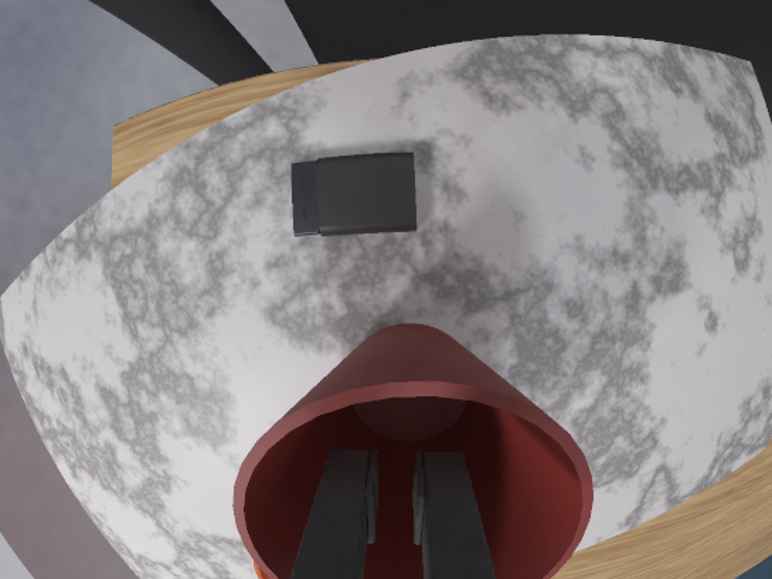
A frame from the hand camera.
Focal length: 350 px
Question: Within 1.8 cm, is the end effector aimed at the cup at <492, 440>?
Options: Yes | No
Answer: No

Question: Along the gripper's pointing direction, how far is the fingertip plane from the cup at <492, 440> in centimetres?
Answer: 4 cm

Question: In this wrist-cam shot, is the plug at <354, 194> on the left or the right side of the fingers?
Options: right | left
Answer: left

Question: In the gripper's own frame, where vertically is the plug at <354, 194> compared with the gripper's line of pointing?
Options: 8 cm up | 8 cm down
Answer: 8 cm up

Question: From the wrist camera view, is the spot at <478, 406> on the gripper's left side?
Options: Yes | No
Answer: No

